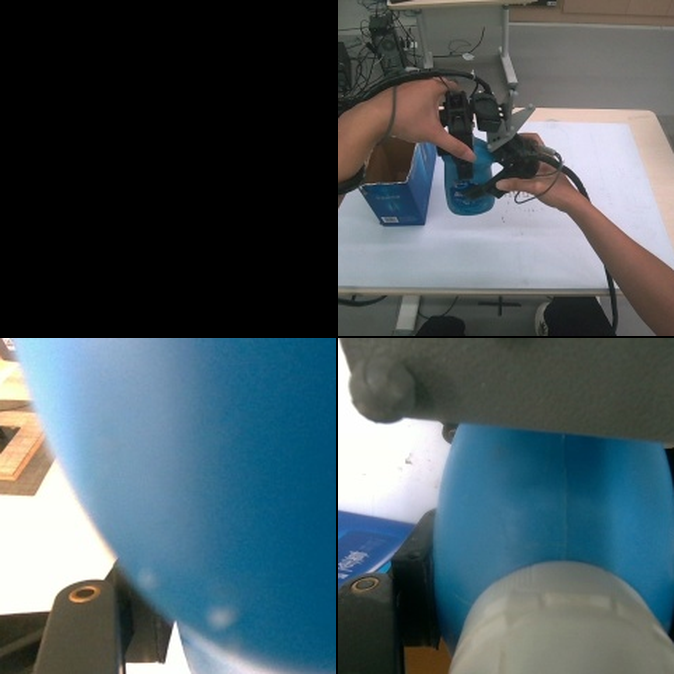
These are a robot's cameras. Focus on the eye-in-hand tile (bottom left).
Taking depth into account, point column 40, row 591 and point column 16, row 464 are 64 cm apart.
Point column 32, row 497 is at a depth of 141 cm.
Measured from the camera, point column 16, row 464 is 154 cm away.
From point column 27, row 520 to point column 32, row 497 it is 11 cm.
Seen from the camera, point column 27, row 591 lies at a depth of 113 cm.
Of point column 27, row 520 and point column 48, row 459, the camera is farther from point column 48, row 459.
